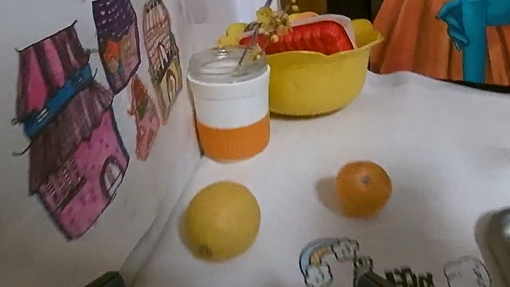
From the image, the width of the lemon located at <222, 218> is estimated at 2.2 inches.
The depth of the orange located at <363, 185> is 11.0 inches.
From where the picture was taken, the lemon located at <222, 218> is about 9.9 inches away.
